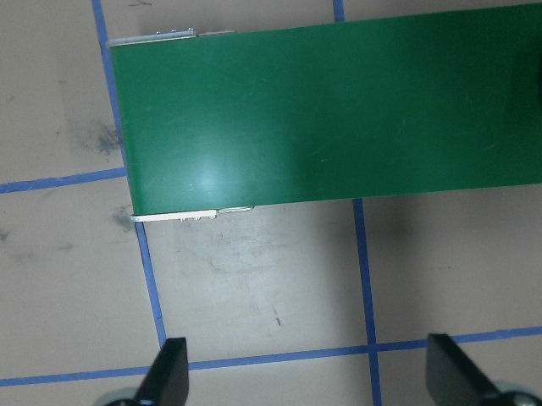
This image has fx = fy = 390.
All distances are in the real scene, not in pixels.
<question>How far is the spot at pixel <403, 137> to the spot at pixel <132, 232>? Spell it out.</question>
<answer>thirty centimetres</answer>
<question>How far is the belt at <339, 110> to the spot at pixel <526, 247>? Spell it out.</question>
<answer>twenty-six centimetres</answer>
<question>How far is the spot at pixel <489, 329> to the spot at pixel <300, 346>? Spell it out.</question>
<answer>twenty-one centimetres</answer>
